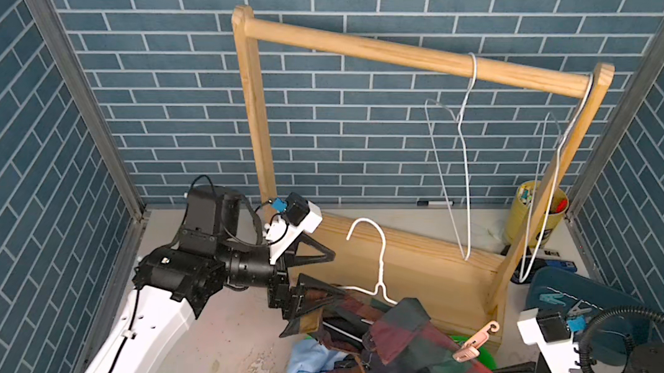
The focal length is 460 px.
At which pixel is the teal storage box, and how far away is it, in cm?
(633, 313), 98.5 cm
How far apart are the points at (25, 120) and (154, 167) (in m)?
0.357
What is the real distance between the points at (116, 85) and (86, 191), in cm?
24.4
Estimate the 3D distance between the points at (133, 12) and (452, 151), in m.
0.756
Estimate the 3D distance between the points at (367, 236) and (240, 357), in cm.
42.5
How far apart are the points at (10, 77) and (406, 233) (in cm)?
86.1
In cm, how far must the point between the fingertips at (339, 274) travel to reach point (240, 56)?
38.3
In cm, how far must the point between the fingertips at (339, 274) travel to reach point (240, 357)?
41.4
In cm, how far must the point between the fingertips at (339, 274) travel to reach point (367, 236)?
50.2
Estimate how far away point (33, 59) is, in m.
0.852
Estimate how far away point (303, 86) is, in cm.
99.6
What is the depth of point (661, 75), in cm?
94.2
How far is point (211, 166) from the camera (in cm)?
116.6
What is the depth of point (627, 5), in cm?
87.6
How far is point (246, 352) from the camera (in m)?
0.961
